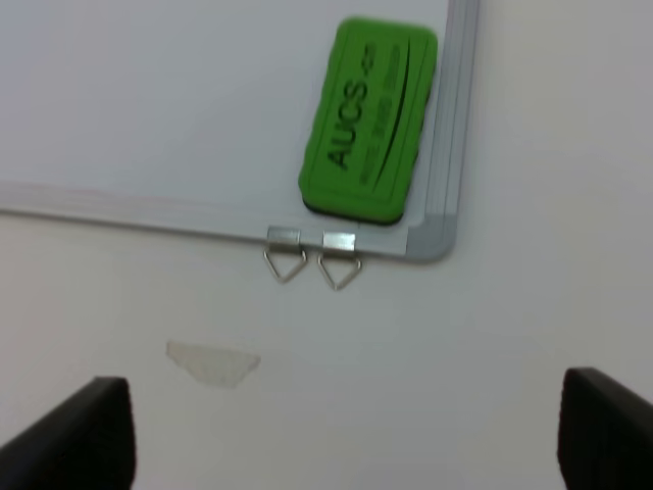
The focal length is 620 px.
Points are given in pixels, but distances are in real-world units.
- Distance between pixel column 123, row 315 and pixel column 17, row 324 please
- 60 mm
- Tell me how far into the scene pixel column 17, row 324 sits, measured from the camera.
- 348 mm
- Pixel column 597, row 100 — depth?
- 342 mm
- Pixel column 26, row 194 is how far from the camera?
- 362 mm
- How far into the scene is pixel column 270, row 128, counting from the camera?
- 355 mm
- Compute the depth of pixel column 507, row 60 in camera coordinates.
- 351 mm
